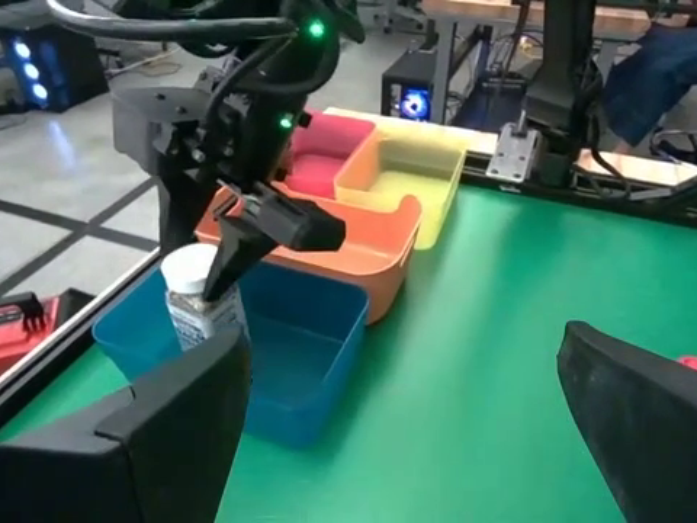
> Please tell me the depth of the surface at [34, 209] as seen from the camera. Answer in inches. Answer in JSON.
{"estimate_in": 84.3}
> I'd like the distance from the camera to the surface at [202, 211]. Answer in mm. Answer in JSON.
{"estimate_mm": 361}
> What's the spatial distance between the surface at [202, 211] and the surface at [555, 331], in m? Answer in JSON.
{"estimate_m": 0.334}
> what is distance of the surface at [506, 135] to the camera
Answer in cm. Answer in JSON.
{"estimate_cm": 70.9}
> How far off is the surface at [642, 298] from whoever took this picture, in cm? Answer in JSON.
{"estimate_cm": 47.2}
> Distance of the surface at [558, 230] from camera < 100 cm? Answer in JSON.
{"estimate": true}
